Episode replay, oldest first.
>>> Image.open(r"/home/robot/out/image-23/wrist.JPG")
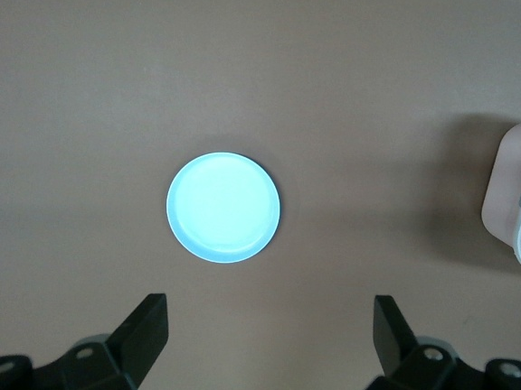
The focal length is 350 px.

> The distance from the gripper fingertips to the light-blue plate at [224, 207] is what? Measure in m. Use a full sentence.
The separation between the fingertips and the light-blue plate at [224, 207] measures 0.439 m.
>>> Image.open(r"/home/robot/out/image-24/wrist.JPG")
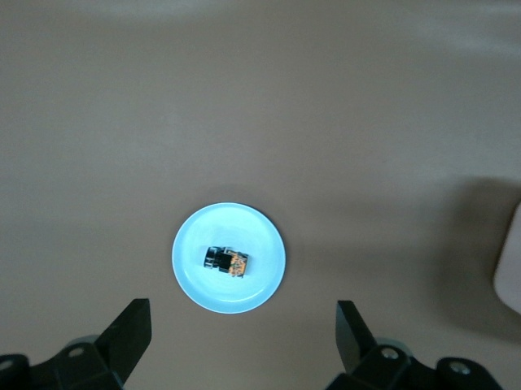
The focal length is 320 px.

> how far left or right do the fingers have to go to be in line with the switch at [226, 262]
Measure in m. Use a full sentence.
Lining my fingers up with the switch at [226, 262] takes a sideways move of 0.048 m left.
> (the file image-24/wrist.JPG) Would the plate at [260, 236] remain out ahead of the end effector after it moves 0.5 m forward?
No.
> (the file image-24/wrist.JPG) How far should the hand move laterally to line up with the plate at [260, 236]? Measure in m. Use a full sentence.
Centering the tool tip on the plate at [260, 236] calls for a sideways translation of 0.006 m right.
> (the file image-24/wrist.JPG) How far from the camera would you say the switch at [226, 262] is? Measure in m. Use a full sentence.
Relative to the camera, the switch at [226, 262] sits at a depth of 0.505 m.
